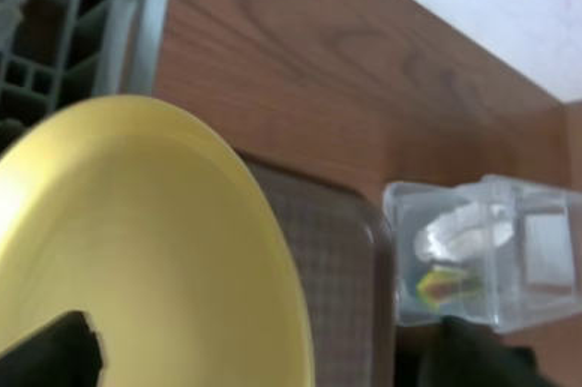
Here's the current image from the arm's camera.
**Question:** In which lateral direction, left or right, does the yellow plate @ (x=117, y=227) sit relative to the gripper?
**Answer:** left

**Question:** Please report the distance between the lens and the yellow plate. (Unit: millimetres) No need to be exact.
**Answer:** 188 mm

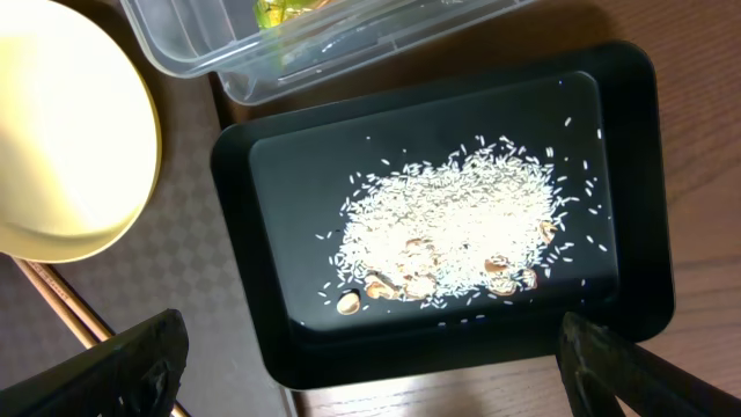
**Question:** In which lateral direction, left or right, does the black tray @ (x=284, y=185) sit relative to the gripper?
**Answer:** left

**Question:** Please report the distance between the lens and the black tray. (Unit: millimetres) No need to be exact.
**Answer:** 275 mm

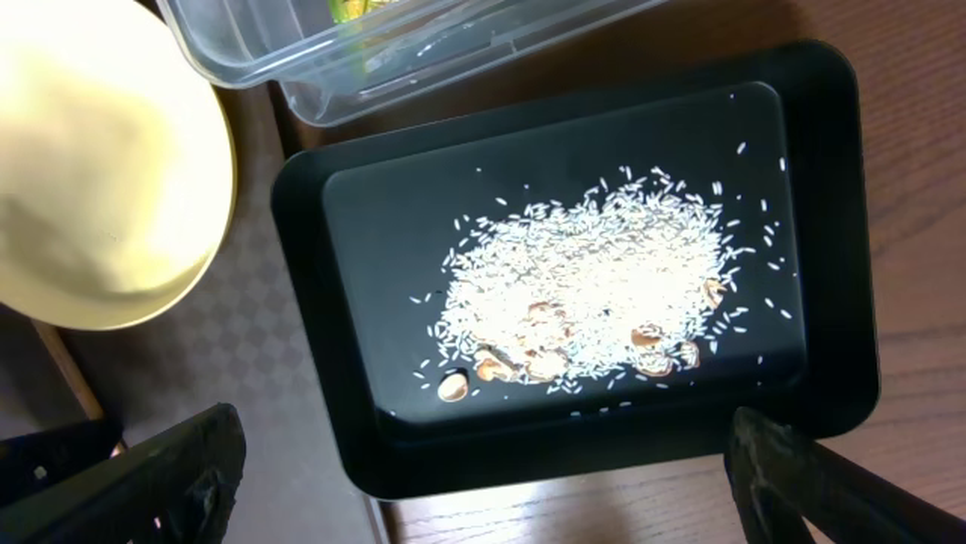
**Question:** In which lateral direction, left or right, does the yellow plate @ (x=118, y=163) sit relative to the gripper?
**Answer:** left

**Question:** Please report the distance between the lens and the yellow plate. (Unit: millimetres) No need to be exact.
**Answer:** 275 mm

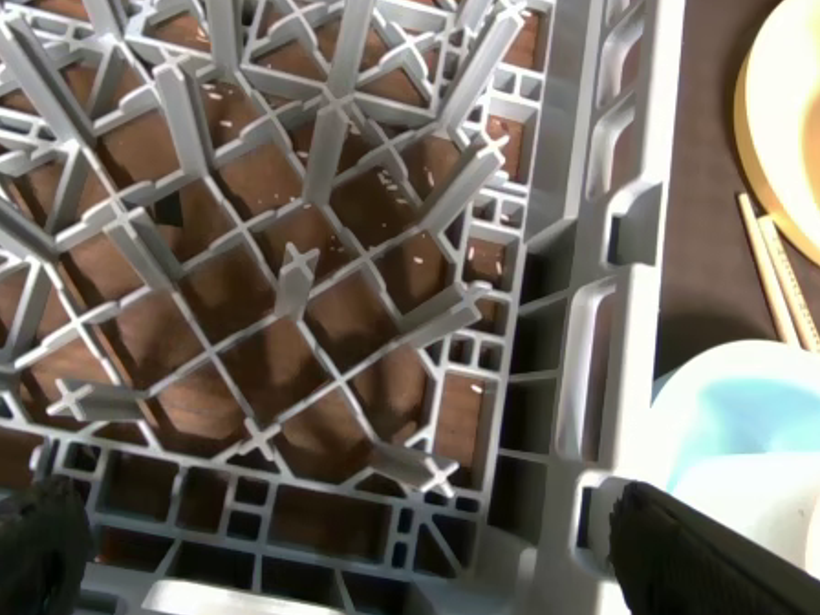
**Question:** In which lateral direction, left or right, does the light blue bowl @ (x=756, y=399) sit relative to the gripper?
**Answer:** right

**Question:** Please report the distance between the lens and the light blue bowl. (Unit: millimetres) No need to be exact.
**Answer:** 244 mm

